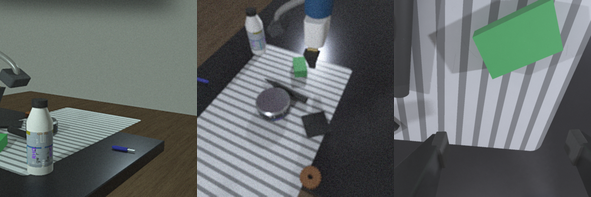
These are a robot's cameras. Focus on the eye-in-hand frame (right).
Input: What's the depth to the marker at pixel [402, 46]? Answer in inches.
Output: 5.1in
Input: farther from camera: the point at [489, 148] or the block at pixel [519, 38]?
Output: the point at [489, 148]
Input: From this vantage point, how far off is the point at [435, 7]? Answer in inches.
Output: 5.1in
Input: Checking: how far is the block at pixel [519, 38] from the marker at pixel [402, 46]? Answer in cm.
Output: 9.1cm
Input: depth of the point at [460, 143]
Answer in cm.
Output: 21.1cm
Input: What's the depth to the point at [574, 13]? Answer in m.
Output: 0.135m
